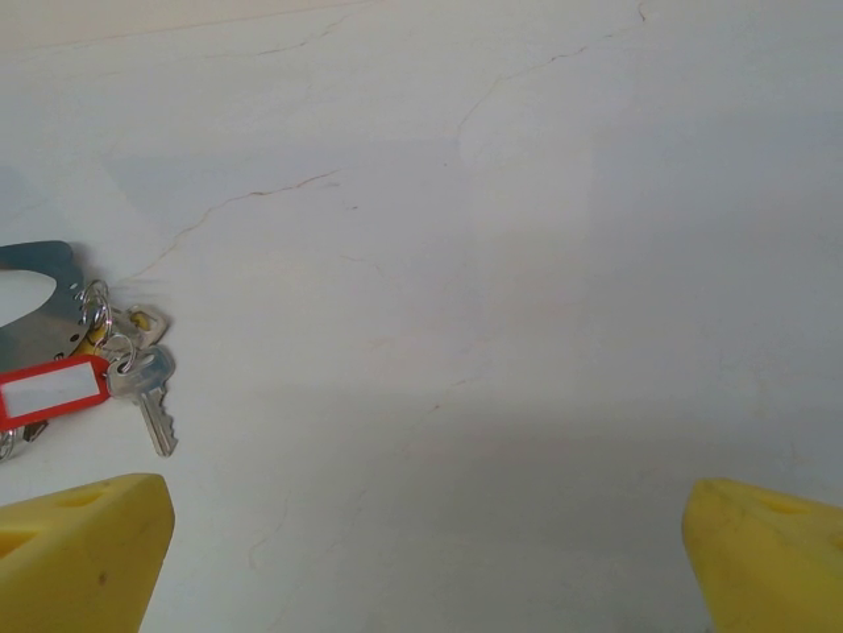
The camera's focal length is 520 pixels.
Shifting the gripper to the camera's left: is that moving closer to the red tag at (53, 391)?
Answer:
Yes
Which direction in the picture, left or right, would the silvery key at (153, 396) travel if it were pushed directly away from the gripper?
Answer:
Left
